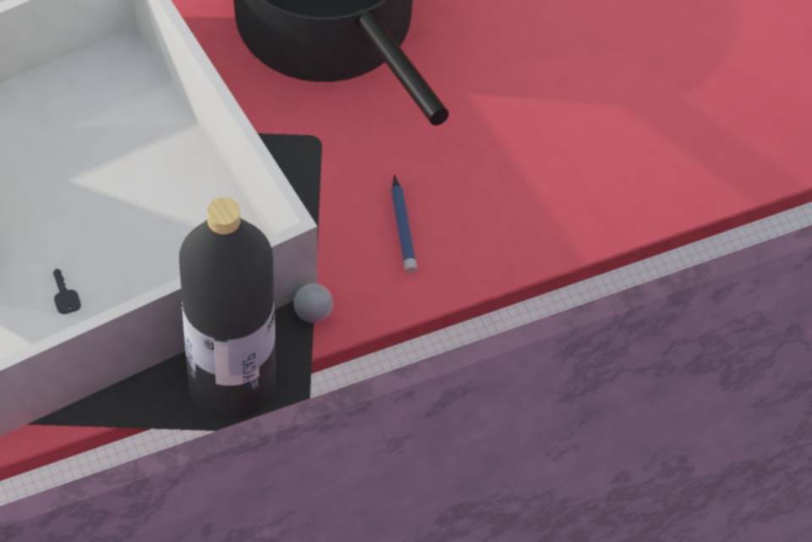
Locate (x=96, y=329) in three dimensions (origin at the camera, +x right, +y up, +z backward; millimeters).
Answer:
(-300, -56, -2723)

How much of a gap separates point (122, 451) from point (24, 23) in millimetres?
970

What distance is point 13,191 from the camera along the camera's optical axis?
115.76 inches

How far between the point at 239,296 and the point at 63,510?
0.33 meters

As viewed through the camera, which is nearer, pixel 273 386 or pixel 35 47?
pixel 273 386

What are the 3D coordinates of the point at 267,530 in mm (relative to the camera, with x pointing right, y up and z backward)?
(-125, -235, -2550)

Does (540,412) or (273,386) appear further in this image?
(273,386)

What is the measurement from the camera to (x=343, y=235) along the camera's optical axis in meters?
2.93

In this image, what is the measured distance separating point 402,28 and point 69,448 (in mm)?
596

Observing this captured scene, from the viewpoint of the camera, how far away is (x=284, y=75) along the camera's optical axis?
3033 mm

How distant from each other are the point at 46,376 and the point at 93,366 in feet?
0.17

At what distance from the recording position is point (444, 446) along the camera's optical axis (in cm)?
255.4

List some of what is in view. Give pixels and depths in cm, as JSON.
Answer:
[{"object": "marker", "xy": [403, 227], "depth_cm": 291.8}, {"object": "key", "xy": [65, 295], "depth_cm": 287.0}]

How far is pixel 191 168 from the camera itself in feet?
9.72

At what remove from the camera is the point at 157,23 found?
297.3cm

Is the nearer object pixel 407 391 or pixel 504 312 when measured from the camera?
pixel 407 391

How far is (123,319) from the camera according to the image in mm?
2736

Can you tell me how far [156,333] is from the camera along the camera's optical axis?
2789mm
